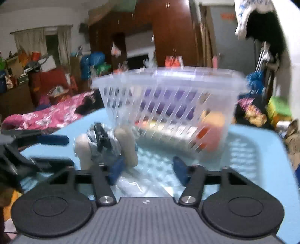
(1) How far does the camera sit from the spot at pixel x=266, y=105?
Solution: Somewhere near 42.4 inches.
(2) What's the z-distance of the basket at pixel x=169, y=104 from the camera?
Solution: The camera is 8.2 inches from the basket at pixel x=169, y=104.
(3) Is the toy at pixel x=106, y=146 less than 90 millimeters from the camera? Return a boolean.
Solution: false
